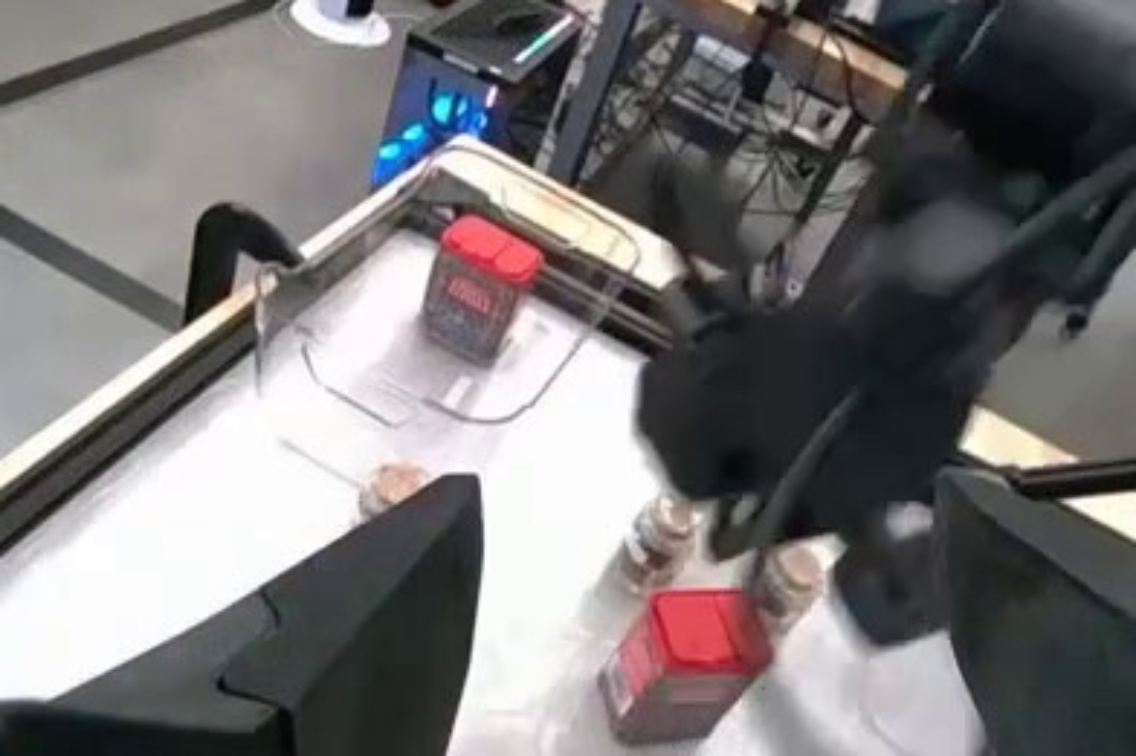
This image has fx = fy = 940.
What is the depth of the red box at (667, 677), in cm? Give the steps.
True span ≈ 10.2 cm
Opposite edges: (616, 735), (742, 595)
Apparent span = √((742 - 616)² + (735 - 595)²) = 188 px
Distance from the camera = focal length × true span / apparent span = 940 × 10.2 / 188 = 51.0 cm
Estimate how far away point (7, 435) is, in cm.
145.8
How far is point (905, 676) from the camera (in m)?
0.616
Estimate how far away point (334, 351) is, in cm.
64.9
